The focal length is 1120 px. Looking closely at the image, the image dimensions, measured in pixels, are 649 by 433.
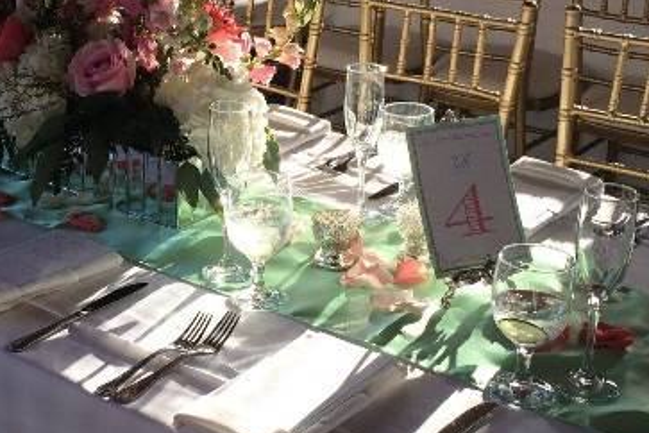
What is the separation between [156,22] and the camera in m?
1.57

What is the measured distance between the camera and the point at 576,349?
1.34m

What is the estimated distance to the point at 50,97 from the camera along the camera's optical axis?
157cm

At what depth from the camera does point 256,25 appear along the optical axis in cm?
410

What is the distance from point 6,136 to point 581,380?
920 mm

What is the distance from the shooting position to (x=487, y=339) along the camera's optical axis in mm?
1341

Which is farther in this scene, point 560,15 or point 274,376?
point 560,15

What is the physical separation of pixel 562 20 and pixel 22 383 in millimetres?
2753

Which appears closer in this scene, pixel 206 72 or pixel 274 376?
pixel 274 376

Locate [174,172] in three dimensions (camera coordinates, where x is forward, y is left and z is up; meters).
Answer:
(1.61, 0.22, 0.06)

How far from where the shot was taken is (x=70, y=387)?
121cm

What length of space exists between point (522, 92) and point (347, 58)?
2.12 feet

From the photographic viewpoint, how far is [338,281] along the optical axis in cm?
147

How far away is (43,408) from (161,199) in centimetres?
47

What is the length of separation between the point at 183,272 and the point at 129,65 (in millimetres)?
303

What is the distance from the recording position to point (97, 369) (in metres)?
1.24

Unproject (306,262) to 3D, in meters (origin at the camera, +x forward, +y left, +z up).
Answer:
(1.52, 0.03, -0.06)

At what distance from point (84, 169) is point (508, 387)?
70cm

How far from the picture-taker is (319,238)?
156cm

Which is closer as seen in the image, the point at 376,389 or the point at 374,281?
the point at 376,389

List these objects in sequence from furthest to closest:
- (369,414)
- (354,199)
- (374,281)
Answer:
1. (354,199)
2. (374,281)
3. (369,414)

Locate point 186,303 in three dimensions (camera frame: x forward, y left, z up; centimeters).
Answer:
(140, 17, -11)

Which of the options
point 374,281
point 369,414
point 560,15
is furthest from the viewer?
point 560,15
